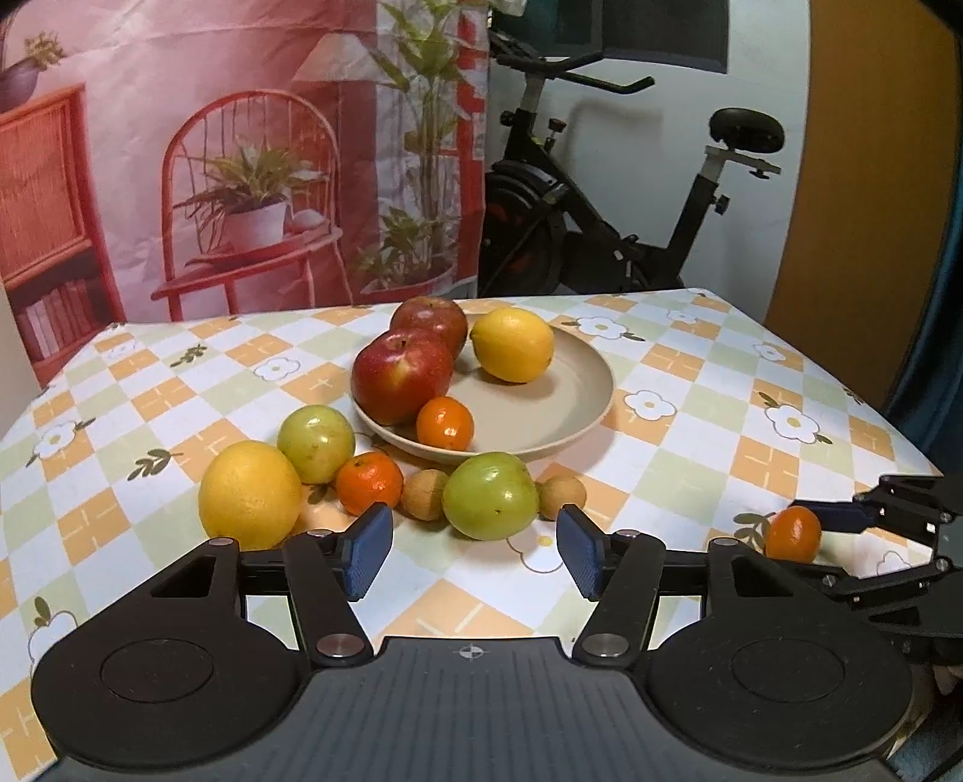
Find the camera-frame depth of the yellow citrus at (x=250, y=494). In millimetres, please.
194 mm
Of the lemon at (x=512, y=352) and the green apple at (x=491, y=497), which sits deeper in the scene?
the lemon
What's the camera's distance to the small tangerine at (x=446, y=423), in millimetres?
264 mm
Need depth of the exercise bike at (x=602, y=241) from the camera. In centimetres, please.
98.5 cm
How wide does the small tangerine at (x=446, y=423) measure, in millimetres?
36 mm
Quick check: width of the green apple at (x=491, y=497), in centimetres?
4.6 cm
